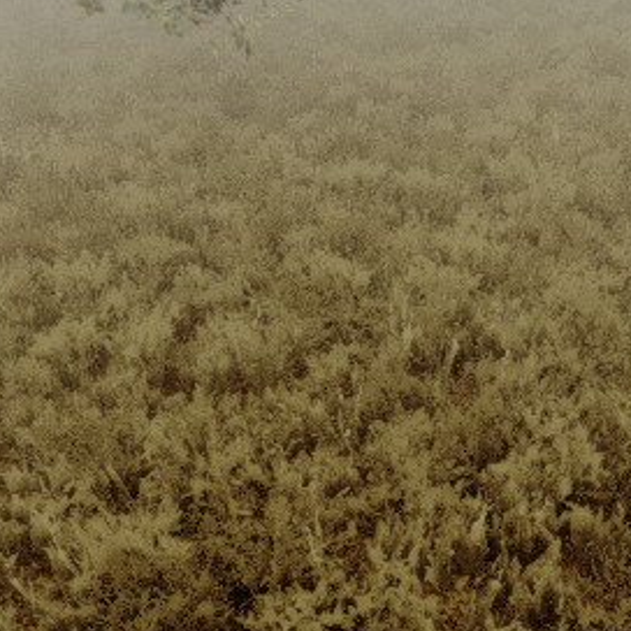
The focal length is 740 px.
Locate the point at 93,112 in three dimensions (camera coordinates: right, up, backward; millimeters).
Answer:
(-3412, 3069, -11849)

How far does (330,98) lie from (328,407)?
7.56 m

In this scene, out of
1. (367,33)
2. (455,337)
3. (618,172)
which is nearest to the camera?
(455,337)

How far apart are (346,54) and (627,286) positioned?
30.7 feet

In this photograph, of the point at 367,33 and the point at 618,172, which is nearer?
the point at 618,172

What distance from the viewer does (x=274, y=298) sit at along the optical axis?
6063 mm

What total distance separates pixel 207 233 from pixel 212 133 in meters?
2.93

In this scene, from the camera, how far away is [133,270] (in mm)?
6957

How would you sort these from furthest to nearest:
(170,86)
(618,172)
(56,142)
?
1. (170,86)
2. (56,142)
3. (618,172)

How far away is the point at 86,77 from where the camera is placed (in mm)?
13995

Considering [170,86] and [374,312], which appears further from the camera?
[170,86]

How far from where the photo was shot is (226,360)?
5421 mm

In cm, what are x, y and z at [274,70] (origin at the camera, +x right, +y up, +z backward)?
(-69, 413, -1324)

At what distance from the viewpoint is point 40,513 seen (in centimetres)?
415

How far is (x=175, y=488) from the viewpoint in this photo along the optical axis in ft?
14.3

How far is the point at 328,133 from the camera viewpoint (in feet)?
30.6

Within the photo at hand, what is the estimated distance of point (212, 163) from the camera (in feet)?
29.0

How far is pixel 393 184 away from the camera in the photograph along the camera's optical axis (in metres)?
8.35

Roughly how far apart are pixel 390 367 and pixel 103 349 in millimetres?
2361

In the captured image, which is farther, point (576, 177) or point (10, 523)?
point (576, 177)

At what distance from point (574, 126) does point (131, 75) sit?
300 inches

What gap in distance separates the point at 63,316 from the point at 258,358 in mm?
1771

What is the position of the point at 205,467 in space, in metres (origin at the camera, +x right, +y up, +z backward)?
(-0.61, -0.85, -4.06)
